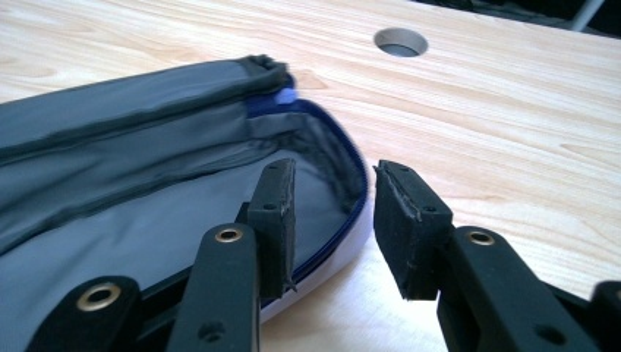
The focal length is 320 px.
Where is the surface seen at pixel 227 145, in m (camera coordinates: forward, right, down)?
(0.204, -0.053, -0.019)

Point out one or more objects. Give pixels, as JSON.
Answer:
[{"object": "open pencil case", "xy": [145, 169]}]

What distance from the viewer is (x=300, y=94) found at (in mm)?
246

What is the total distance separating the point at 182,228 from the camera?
0.173 metres

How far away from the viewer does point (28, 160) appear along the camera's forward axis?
0.543 ft

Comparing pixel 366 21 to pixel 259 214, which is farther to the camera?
pixel 366 21

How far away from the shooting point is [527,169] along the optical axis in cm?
20.7

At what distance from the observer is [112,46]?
282 mm

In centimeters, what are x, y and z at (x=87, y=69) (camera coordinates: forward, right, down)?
(26.0, -18.4, -8.7)

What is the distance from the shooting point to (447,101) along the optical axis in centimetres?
24.5

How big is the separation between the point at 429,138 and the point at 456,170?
3.0cm

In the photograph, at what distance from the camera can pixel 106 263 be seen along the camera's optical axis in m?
0.160

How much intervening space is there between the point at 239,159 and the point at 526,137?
0.657 feet

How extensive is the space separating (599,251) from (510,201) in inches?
1.93

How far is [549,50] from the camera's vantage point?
0.292 m

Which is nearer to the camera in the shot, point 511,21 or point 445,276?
point 445,276

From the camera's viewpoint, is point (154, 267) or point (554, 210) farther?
point (554, 210)

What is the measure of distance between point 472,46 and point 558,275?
0.706 feet
